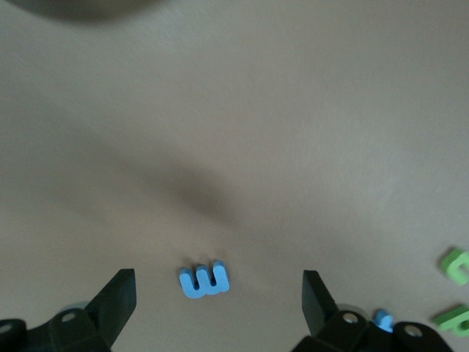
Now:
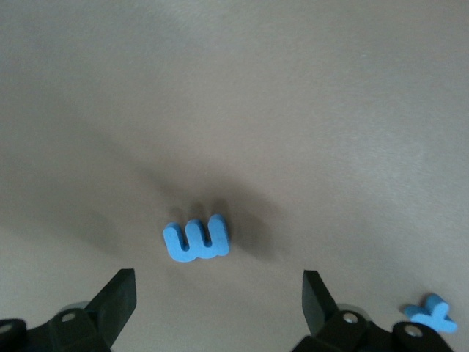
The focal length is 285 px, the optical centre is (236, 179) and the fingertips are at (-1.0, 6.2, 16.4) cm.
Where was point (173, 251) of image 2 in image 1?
[187, 290]
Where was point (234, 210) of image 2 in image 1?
[232, 257]
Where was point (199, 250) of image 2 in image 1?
[207, 288]
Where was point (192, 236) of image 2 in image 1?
[201, 278]
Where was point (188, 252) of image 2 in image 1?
[199, 290]
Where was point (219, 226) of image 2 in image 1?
[221, 269]
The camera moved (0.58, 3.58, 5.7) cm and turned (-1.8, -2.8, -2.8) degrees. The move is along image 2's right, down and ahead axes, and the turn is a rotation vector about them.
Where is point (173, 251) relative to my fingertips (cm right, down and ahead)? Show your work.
Match in image 1: (187, 290)
Lens distortion: small
With the camera's turn undone = (187, 290) rotated by (1.8, 2.8, 2.8) degrees = (197, 277)
Shift in y = 277 - 251 = 26 px
Pixels from centre = 277 - 179 = 98 px
Depth = (focal length × move down - pixels from centre × move ahead) / shift = (285 × 3.58 - 98 × 5.7) / 26 = (1020.3 - 558.6) / 26 = 461.7 / 26 = 17.8 cm
Right of the camera = (x - centre x) × depth / focal length = (173 - 236) × 17.8 / 285 = -3.9 cm
Down from the camera = (y - centre y) × depth / focal length = (251 - 179) × 17.8 / 285 = 4.5 cm
From the fingertips = (right, down, depth) - fingertips = (-3.9, 4.5, 17.8) - (-1.0, 6.2, 16.4) = (-2.9, -1.7, 1.4) cm
If I closed now, would that point be between the fingertips? maybe
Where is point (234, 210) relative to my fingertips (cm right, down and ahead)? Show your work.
Match in image 1: (232, 257)
Lens distortion: small
With the camera's turn undone = (232, 257) rotated by (1.8, 2.8, 2.8) degrees = (242, 248)
Shift in y = 248 - 210 = 38 px
Pixels from centre = 248 - 179 = 69 px
Depth = (focal length × move down - pixels from centre × move ahead) / shift = (285 × 3.58 - 69 × 5.7) / 38 = (1020.3 - 393.3) / 38 = 627 / 38 = 16.5 cm
Right of the camera = (x - centre x) × depth / focal length = (234 - 236) × 16.5 / 285 = -0.1 cm
Down from the camera = (y - centre y) × depth / focal length = (210 - 179) × 16.5 / 285 = 1.8 cm
From the fingertips = (right, down, depth) - fingertips = (-0.1, 1.8, 16.5) - (-1.0, 6.2, 16.4) = (0.9, -4.4, 0.1) cm
If I closed now, would that point be between the fingertips? no
